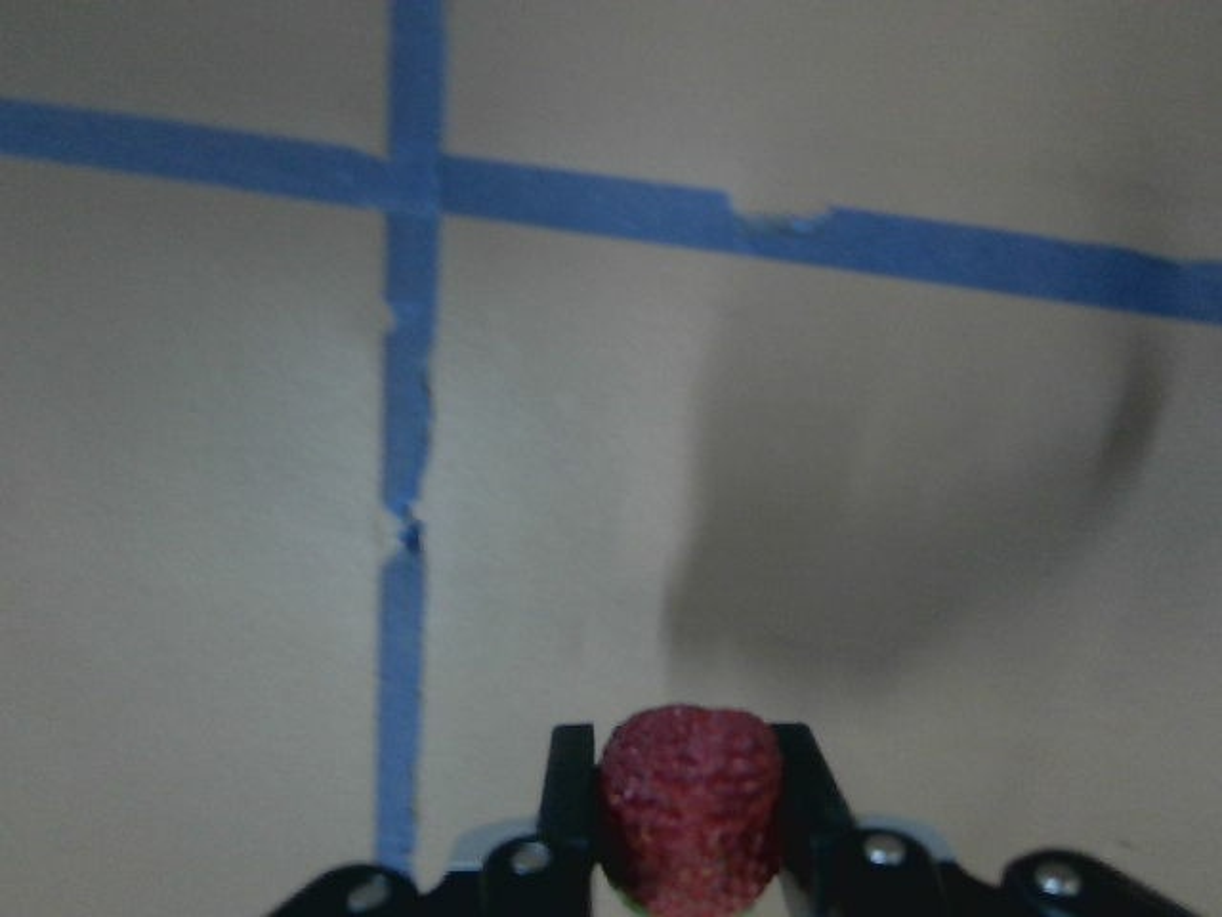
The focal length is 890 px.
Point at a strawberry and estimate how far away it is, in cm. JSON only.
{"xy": [690, 774], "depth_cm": 13.2}
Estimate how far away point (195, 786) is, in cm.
21.3
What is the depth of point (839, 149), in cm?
14.3
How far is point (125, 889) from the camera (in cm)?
23.0
